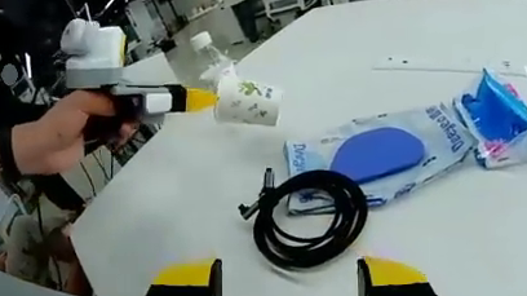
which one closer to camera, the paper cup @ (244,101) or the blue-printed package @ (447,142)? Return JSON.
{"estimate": "blue-printed package"}

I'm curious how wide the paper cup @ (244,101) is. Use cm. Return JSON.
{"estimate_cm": 5.2}

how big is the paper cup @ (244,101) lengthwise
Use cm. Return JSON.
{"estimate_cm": 7.6}

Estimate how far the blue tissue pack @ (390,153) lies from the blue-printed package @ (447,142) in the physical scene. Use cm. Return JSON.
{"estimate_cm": 6.7}

